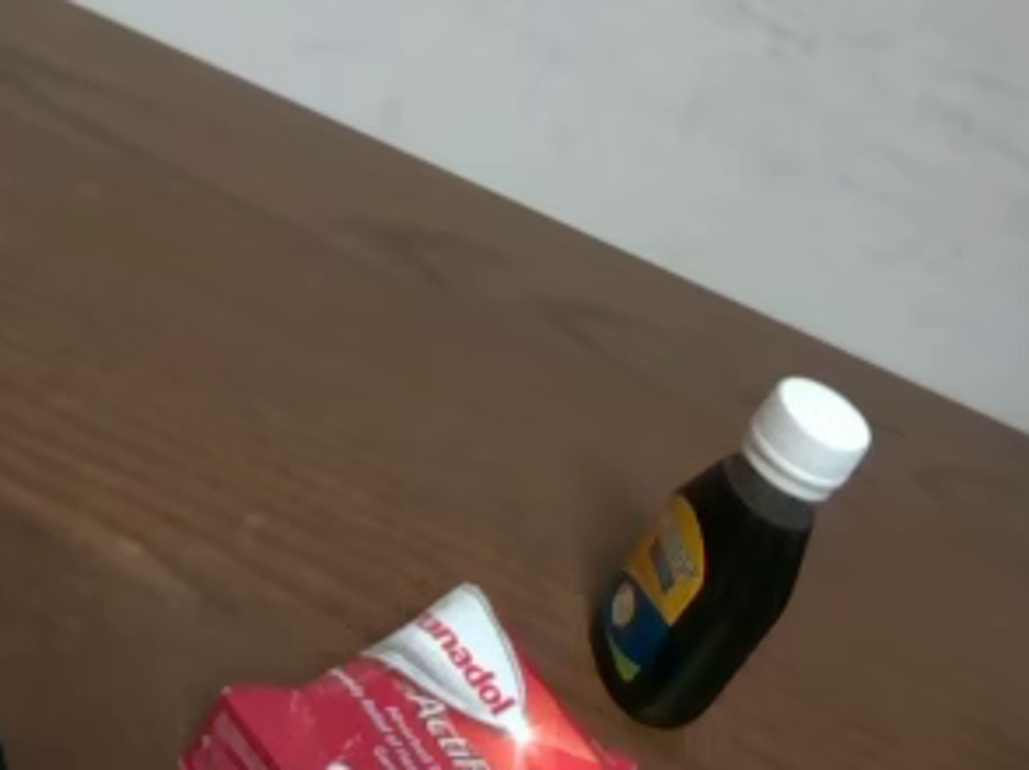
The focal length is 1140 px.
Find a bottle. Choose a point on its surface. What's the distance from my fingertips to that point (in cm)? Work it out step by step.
Where the fingertips would meet: pixel (512, 762), depth ≈ 9.5 cm
Bottle: pixel (705, 586), depth ≈ 32.2 cm
Ahead = object depth - fingertip depth = 32.2 - 9.5 = 22.7 cm
Right of the fingertips ≈ 5.2 cm
Down from the fingertips ≈ 3.0 cm
Total distance = sqrt(ahead^2 + right^2 + down^2) = sqrt(22.7^2 + 5.2^2 + 3.0^2) = 23.5 cm
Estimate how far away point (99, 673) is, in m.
0.28
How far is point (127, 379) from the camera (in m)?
0.38
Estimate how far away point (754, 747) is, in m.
0.36
